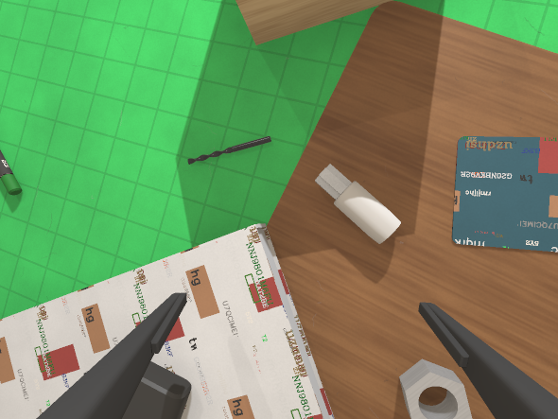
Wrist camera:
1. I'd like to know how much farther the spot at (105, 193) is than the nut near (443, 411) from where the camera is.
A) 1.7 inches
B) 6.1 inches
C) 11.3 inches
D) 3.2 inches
A
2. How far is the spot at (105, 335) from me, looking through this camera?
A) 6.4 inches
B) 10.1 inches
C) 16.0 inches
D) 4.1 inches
A
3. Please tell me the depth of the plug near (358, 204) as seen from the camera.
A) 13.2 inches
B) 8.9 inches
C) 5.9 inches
C
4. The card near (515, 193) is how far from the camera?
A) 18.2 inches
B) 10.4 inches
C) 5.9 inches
C
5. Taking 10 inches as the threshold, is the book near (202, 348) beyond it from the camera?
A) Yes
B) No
B
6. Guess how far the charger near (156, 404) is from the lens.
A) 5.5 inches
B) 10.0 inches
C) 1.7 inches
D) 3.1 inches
A
